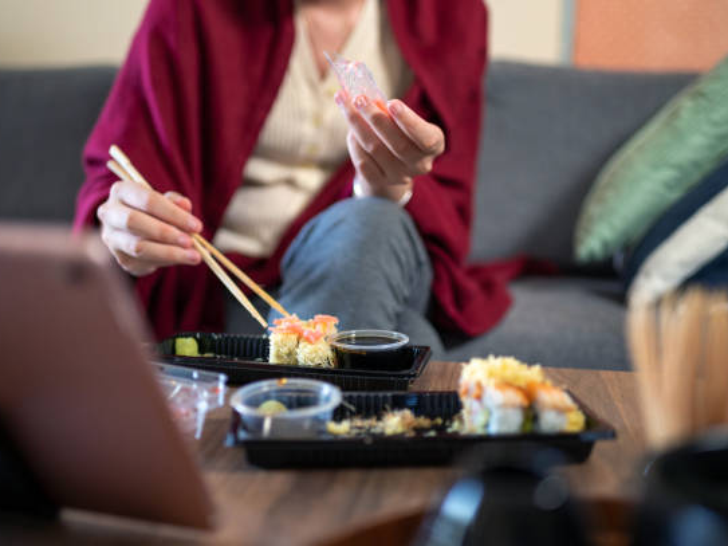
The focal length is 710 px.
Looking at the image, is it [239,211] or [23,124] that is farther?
[23,124]

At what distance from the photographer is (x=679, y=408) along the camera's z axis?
0.44 metres

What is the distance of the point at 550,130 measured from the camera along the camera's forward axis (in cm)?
180

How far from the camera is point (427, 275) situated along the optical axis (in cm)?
127

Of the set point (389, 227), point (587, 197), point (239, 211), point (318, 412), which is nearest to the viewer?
point (318, 412)

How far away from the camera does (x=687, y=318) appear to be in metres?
0.44

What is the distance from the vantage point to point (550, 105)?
182 cm

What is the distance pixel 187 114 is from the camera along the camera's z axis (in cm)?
131

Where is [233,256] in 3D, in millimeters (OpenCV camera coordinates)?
(-234, -29, 1278)

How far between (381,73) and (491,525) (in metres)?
1.22

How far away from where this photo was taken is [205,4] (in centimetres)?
132

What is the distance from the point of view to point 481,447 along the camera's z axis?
22.2 inches

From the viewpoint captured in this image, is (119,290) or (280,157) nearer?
(119,290)

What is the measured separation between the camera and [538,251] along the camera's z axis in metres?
1.75

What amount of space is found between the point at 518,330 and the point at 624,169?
50cm

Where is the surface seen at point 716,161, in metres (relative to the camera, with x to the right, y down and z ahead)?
(0.70, -0.22, 1.41)

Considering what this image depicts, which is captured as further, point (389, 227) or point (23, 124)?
point (23, 124)

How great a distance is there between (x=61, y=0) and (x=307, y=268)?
5.21 ft

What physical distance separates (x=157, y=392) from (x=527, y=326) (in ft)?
3.31

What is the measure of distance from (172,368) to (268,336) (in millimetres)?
221

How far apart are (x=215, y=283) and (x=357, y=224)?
38cm

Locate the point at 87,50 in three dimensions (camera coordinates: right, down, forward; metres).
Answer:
(-0.85, -0.69, 2.20)

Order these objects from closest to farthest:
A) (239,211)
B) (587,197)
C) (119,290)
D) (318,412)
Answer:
(119,290)
(318,412)
(239,211)
(587,197)
